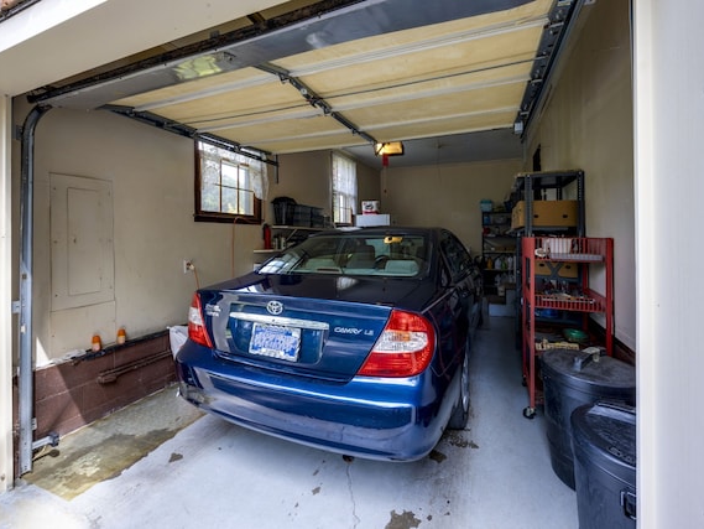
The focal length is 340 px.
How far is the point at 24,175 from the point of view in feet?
6.32

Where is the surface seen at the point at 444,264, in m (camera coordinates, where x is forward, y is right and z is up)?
(2.20, 0.61, 0.00)

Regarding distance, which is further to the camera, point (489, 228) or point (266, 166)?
point (489, 228)

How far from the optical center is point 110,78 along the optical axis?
5.89 ft

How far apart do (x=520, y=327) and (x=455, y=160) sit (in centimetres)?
586

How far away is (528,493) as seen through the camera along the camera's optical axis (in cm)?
169

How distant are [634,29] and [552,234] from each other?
249 centimetres

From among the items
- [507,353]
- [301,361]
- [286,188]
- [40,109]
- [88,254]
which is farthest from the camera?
[286,188]

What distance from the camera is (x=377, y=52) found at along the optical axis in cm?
180

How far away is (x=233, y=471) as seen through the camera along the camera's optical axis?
1.90 m

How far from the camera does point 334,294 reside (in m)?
1.68

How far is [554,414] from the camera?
5.75ft

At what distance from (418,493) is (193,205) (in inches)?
122

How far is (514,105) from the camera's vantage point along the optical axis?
2552 millimetres

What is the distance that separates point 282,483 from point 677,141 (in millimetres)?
2090

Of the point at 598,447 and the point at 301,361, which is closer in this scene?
the point at 598,447

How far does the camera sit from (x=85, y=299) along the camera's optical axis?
250cm

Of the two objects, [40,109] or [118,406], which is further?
[118,406]

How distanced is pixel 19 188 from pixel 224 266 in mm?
1888

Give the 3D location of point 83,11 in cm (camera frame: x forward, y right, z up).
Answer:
(118, -94, 89)

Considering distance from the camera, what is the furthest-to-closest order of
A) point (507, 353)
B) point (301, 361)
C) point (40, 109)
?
1. point (507, 353)
2. point (40, 109)
3. point (301, 361)

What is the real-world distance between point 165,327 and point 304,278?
72.0 inches

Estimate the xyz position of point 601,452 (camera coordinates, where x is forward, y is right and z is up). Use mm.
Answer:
(1084, 807, -607)
